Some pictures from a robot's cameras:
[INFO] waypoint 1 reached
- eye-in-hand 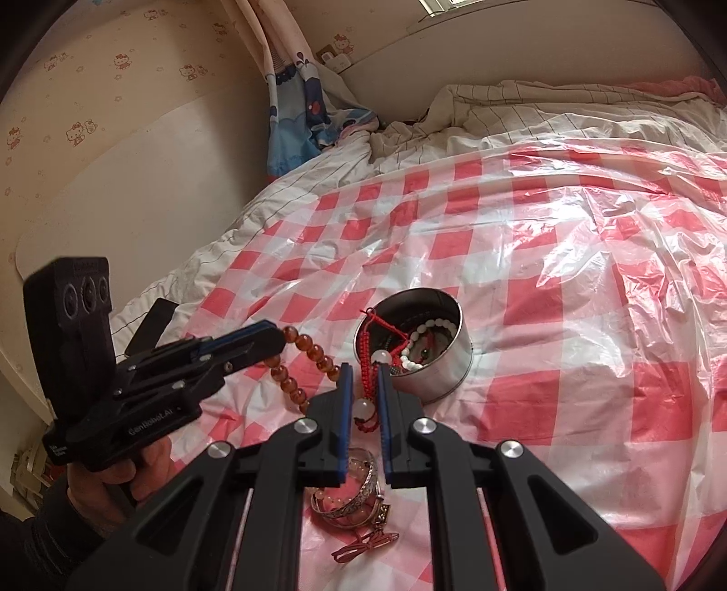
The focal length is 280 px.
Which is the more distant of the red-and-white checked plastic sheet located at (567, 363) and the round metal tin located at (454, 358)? The farther one is the round metal tin.
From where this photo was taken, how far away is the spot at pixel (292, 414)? That's 272 millimeters.
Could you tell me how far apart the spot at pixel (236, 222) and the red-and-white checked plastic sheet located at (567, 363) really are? Looks like 749 millimeters.
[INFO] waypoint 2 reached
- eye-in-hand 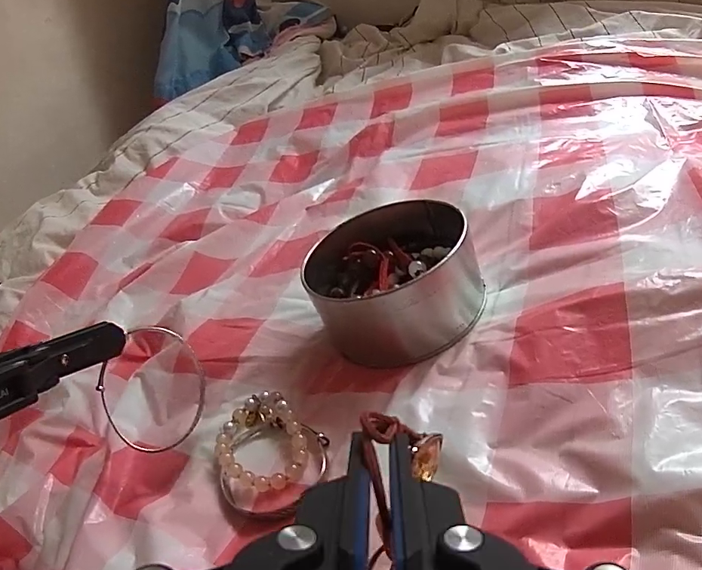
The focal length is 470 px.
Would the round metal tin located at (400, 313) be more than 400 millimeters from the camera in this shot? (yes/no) no
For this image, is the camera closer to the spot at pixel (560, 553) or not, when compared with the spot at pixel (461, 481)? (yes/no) yes
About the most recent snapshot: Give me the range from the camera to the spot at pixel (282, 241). Roughly 411 millimeters.
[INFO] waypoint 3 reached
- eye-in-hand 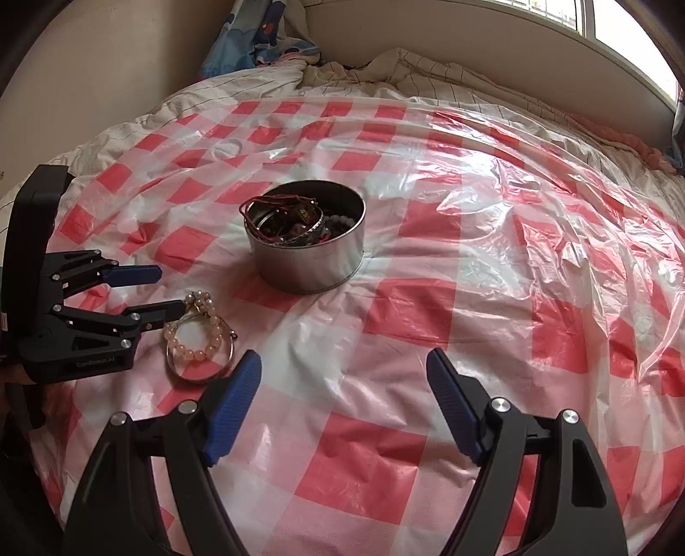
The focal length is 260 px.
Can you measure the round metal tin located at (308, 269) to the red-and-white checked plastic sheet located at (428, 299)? roughly 86 millimeters
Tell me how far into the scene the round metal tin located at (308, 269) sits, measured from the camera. 186 millimeters.
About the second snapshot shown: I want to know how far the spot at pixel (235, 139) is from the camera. About 680 millimeters.
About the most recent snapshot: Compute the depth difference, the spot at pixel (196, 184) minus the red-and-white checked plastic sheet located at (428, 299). Depth difference is 158 millimeters.
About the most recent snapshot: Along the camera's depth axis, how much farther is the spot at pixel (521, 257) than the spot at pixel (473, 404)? 103 millimeters more distance.
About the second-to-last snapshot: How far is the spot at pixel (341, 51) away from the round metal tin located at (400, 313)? Best guess: 839 millimeters.
